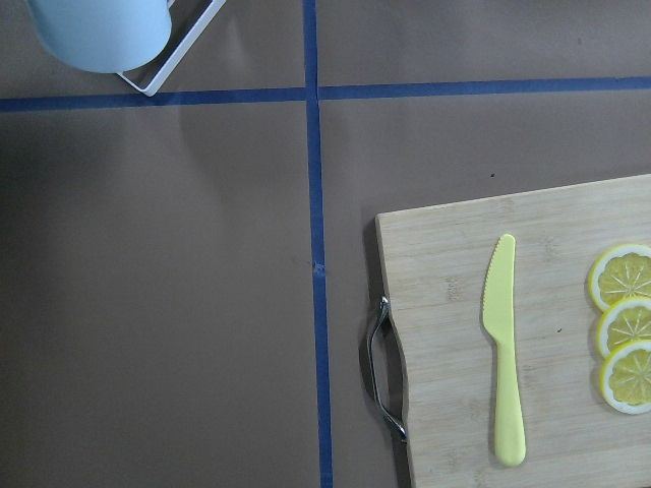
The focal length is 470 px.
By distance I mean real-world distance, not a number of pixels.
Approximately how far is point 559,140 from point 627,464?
0.833ft

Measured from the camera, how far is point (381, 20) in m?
0.357

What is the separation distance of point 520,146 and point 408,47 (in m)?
0.114

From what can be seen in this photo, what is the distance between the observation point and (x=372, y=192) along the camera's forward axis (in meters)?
0.361

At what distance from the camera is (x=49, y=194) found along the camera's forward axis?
35.8cm

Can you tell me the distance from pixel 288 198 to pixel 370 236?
0.227 feet

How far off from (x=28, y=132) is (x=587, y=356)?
1.487 feet

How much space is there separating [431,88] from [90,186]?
0.269 m

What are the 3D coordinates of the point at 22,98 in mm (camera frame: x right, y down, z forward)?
(-229, -112, 355)

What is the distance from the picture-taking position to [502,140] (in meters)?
0.361

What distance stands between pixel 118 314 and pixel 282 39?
0.244 meters

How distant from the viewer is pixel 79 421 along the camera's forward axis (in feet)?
1.197

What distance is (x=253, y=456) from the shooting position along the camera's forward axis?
36.8cm

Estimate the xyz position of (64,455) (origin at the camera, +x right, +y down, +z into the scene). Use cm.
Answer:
(-20.3, 16.2, 36.5)

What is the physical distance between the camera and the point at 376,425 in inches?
14.49

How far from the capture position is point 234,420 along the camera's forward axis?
1.203 feet

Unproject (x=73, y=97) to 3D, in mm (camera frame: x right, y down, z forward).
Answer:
(-190, -113, 356)

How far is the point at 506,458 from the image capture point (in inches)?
13.97
